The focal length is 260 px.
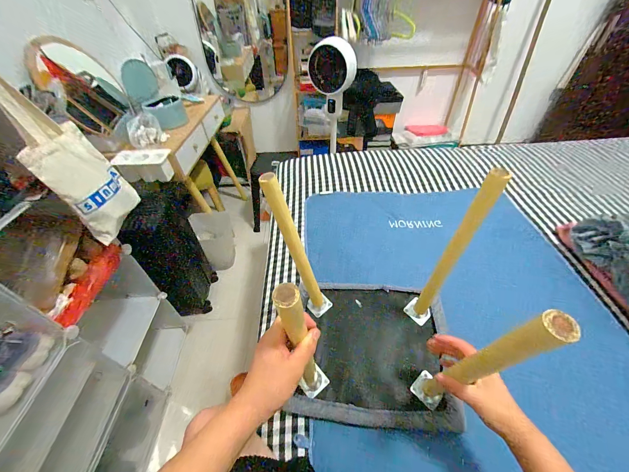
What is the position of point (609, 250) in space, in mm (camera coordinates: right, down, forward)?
(679, 33, 608)

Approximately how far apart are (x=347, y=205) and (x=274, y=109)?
164.5 cm

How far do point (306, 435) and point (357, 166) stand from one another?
840 mm

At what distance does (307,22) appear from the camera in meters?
1.727

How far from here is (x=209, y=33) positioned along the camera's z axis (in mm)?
2159

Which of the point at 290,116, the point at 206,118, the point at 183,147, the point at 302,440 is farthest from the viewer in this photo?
the point at 290,116

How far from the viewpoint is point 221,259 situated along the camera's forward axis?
1.513m

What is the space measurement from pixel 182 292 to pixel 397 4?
203.2 centimetres

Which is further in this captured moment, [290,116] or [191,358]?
[290,116]

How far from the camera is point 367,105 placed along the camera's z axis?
5.801 feet

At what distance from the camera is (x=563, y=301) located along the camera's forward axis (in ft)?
2.203

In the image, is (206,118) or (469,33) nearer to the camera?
(206,118)

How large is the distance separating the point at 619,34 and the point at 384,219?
2.128 m

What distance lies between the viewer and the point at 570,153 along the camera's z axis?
3.669 ft

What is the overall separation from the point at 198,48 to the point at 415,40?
150.4cm

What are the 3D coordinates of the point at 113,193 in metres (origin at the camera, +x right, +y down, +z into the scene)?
(-0.571, -0.119, 0.752)

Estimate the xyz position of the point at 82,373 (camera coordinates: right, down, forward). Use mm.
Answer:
(-635, 377, 723)

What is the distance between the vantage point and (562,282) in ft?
2.229

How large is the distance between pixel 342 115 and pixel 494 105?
1.461 metres

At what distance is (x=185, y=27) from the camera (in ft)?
5.645

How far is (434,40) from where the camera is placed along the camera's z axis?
72.35 inches

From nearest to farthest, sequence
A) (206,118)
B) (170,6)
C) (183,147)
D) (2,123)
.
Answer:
(2,123) → (183,147) → (206,118) → (170,6)

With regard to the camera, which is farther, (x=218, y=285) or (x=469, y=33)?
(x=469, y=33)
